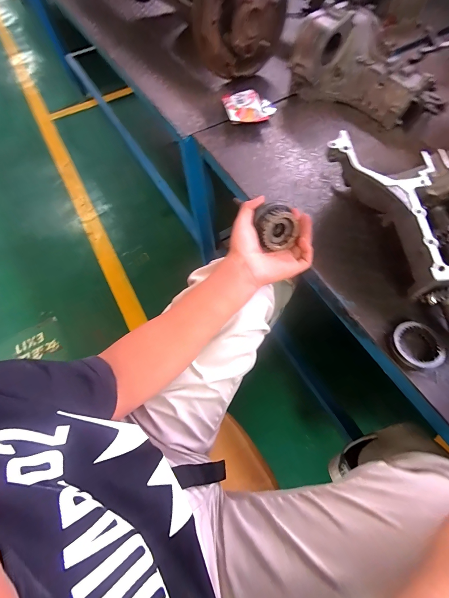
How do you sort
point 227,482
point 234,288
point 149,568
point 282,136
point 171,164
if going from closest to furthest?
point 149,568, point 234,288, point 227,482, point 282,136, point 171,164

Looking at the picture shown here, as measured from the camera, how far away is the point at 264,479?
575 mm

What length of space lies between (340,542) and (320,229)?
481 millimetres

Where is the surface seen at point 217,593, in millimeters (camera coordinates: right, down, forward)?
(-9, 378, 354)

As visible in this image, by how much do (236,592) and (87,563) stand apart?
23.0cm

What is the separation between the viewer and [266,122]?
69.1 centimetres

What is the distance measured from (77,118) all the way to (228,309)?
2.41 m

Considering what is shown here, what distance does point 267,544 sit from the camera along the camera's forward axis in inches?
14.05

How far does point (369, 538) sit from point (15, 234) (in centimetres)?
209.6

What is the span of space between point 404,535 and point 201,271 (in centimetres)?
40.1

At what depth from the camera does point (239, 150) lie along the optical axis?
66.2 cm

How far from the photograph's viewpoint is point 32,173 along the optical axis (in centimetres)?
172.3

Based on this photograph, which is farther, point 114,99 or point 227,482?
point 114,99

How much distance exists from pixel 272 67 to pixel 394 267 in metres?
0.74

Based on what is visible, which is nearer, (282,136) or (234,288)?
(234,288)

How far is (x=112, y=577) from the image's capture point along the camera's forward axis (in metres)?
0.22

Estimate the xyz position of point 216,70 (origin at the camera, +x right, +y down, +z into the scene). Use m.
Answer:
(-0.023, -0.643, 0.774)

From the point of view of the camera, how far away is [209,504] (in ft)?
1.39

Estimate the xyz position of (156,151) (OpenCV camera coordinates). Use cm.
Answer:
(-47.6, -104.2, 194.2)

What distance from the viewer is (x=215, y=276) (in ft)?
1.23

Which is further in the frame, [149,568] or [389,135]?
[389,135]

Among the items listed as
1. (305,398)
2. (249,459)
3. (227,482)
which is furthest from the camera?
(305,398)

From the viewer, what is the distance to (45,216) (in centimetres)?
169.8
